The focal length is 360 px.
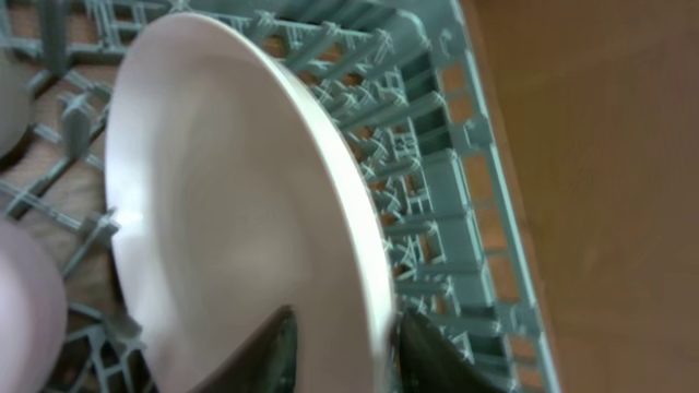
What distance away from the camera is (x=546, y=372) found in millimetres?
319

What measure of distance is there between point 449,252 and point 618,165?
266 millimetres

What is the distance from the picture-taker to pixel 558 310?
52.5 cm

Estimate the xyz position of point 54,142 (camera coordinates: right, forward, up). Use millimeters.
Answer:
(-178, 213, 32)

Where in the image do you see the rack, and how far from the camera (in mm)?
(437, 218), 383 mm

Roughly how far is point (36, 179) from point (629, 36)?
591mm

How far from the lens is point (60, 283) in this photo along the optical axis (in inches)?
6.70

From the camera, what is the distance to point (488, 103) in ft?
1.801

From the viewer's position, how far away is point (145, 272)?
0.199 metres

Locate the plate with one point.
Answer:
(240, 218)

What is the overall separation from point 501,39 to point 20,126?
577 mm

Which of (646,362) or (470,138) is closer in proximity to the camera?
(470,138)

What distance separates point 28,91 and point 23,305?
0.457 feet

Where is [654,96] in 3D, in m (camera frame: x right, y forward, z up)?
(0.360, 0.409, 0.115)

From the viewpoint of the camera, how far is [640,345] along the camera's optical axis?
45.5 centimetres

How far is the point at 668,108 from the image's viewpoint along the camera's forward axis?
0.401 meters

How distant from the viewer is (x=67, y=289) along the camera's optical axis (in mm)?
206

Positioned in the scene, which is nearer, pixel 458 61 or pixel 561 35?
pixel 458 61

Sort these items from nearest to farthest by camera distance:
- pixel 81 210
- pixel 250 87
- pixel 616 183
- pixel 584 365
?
pixel 250 87 < pixel 81 210 < pixel 616 183 < pixel 584 365
